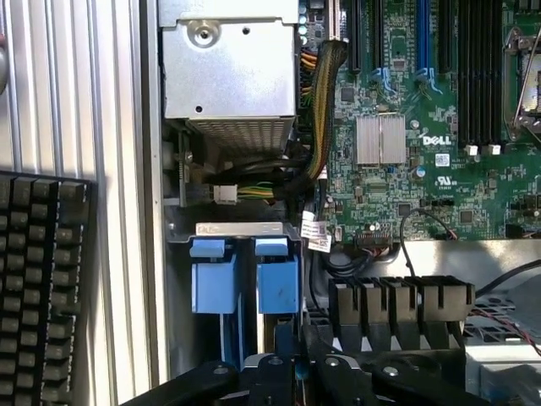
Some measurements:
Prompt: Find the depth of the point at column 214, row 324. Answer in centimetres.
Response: About 20.9 cm

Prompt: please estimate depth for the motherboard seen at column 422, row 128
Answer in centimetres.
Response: About 30.0 cm

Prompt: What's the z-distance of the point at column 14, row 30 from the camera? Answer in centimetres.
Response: About 32.0 cm

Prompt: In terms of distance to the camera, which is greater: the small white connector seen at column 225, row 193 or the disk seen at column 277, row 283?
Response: The small white connector

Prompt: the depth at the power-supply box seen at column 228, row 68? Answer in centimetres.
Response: About 15.6 cm

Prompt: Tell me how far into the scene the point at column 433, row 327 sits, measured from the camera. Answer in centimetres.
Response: About 23.1 cm

